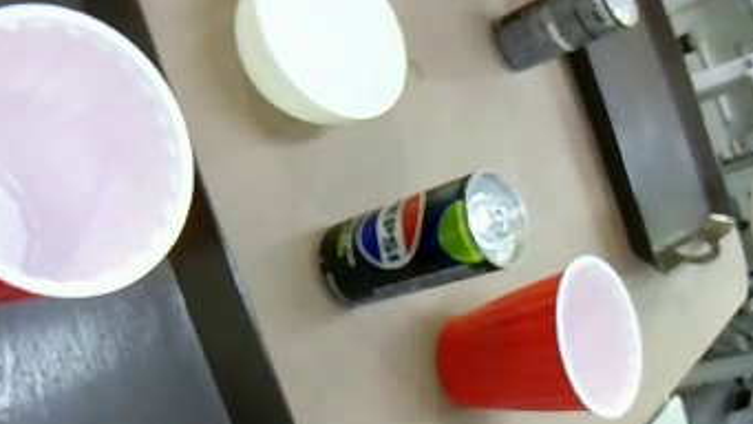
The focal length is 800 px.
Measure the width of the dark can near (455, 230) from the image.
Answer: Somewhere near 4.8 centimeters.
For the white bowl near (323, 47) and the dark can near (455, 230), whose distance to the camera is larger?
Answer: The more distant is the white bowl.
